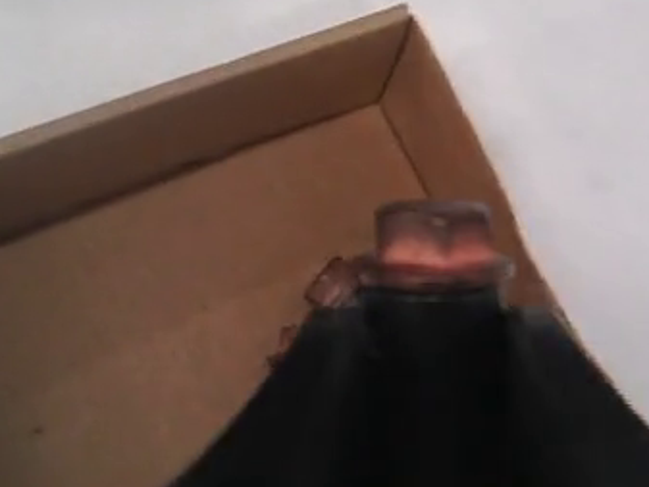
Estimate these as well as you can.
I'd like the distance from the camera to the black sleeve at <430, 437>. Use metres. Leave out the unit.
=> 0.108
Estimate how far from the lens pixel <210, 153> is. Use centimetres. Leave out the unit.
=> 26.0
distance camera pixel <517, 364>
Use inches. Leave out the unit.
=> 4.0
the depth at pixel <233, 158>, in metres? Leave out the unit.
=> 0.267
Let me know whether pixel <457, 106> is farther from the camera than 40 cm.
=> no
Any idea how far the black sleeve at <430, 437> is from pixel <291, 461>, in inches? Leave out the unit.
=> 1.1
